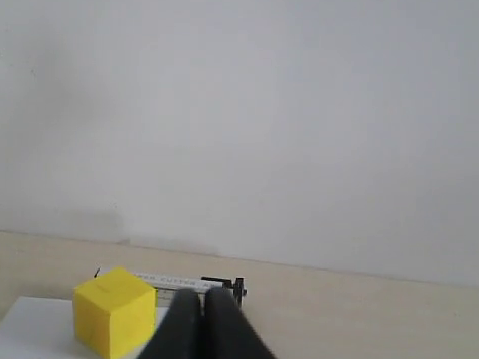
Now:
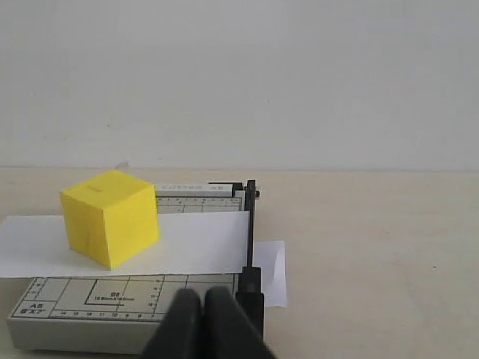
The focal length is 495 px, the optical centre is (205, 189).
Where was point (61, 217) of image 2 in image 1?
[69, 304]
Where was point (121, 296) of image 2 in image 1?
out of view
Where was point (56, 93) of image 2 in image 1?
[72, 175]
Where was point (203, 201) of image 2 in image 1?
hidden
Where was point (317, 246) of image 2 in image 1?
[293, 349]
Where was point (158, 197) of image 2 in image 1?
[155, 288]
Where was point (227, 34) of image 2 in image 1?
[229, 144]
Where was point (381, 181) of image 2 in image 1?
[356, 284]
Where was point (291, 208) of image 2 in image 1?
[273, 305]
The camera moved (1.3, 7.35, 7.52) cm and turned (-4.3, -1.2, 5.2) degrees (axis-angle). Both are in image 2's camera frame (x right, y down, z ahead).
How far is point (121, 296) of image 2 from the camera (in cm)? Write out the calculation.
In image 1: out of view, so can't triangulate
Estimated depth ≈ 40.4 cm
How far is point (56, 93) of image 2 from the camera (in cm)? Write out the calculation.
In image 1: (72, 175)
Lens distortion: small
With the camera's turn undone = (72, 175) rotated by (4.3, 1.2, -5.2) degrees = (80, 150)
Shift in y = 150 - 93 = 57 px
Pixels from centre = 150 - 189 = -39 px
Depth = (focal length * move down - pixels from centre * move ahead) / shift = (495 * 7.35 - (-39) * 7.52) / 57 = (3638.25 - (-293.28)) / 57 = 3931.53 / 57 = 69.0 cm
